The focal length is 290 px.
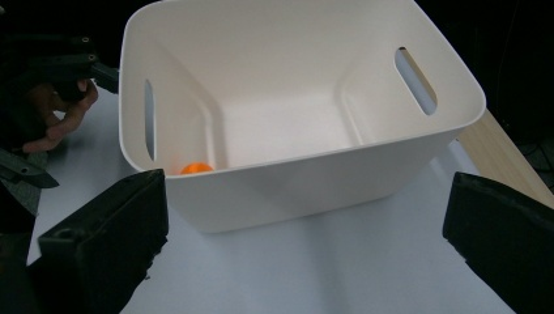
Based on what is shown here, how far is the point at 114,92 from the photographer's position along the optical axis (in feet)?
0.838

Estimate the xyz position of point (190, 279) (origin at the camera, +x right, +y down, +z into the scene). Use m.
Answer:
(-0.083, 0.118, 0.273)

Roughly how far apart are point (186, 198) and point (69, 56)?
172 mm

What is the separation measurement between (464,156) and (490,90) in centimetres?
110.2

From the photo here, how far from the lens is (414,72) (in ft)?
1.401

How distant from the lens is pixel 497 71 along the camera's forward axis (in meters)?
1.138

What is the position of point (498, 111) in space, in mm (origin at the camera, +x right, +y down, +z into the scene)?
(949, -192, 1206)

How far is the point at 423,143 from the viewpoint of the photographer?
199 mm

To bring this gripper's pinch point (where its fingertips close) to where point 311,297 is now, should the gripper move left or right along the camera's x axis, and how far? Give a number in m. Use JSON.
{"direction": "right", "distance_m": 0.024}

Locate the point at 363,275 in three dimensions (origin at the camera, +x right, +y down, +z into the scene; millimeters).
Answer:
(87, 118, 281)

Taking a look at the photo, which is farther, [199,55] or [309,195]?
[199,55]

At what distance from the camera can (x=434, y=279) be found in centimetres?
28.1

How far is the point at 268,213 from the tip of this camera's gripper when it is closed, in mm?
157

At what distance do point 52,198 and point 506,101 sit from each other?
1490mm

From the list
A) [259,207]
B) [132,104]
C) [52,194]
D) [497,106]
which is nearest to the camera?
[132,104]

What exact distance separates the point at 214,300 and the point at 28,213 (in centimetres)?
40.2

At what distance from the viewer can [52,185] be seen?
210mm

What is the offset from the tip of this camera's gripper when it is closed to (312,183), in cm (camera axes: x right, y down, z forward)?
(1.9, 1.4, 10.6)

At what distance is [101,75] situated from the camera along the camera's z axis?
0.246 m

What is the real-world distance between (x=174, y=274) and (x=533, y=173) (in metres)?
0.467

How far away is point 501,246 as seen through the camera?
2.72 inches

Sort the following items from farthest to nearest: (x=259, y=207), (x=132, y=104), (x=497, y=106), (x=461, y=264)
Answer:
(x=497, y=106) → (x=461, y=264) → (x=259, y=207) → (x=132, y=104)

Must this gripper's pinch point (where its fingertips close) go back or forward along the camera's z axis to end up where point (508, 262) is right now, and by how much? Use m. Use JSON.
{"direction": "back", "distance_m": 0.045}

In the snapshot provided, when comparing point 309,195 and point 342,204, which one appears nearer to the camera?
point 309,195

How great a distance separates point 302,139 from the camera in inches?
14.07
